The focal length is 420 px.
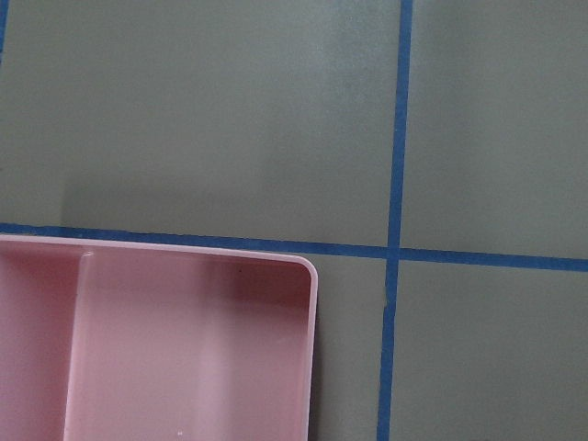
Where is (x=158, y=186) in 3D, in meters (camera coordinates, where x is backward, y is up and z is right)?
(-0.398, 0.030, -0.128)

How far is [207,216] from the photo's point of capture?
1.278ft

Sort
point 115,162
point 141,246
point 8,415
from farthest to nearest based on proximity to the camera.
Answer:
point 115,162 > point 8,415 > point 141,246

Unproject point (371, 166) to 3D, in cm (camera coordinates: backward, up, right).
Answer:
(-37.3, 4.6, 6.7)

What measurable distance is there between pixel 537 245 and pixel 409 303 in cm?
11.5

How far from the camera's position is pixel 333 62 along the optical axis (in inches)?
15.13

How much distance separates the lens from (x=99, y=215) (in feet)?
1.323

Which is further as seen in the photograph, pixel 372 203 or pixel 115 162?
pixel 115 162

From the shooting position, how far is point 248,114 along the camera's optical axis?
0.392 metres

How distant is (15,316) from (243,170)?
0.715 ft

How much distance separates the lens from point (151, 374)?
0.383 metres

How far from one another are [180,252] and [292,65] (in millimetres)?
203

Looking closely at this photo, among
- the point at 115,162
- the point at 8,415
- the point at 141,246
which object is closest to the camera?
the point at 141,246

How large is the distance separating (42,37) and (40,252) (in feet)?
0.752

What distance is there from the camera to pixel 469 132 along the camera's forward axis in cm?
36.4

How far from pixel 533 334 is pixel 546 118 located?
0.181 meters

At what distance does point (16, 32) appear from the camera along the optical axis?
0.431m

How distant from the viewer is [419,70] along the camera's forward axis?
1.226 ft

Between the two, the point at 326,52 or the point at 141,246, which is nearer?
the point at 141,246

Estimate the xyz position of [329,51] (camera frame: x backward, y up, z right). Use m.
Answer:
(-0.386, 0.152, 0.031)

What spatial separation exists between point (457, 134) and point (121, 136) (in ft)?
1.010

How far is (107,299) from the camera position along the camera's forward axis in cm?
39.3
